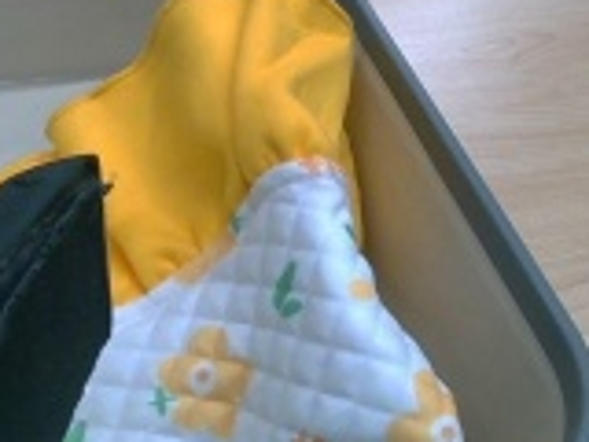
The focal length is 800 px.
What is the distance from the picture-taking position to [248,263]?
23.3 centimetres

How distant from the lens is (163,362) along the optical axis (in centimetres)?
23.5

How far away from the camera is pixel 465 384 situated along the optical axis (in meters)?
0.24

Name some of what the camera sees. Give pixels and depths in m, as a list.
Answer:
- grey bin (480, 270): 0.230 m
- yellow cloth (233, 112): 0.235 m

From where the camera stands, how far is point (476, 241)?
230mm

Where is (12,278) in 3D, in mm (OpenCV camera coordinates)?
(-26, 5, 75)

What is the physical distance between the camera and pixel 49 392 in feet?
0.27

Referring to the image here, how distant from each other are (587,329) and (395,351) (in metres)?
0.14

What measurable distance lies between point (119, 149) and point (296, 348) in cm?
10.0

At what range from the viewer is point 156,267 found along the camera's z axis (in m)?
0.25

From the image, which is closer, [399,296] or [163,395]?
[163,395]

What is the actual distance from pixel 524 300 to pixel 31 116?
0.757 ft

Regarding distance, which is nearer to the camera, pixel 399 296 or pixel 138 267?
pixel 138 267

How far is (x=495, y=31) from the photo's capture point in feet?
1.43

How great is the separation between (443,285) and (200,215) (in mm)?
79

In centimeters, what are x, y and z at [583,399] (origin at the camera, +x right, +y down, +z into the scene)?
(6.8, 4.1, 18.9)

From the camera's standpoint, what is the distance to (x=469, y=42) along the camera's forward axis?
427 mm
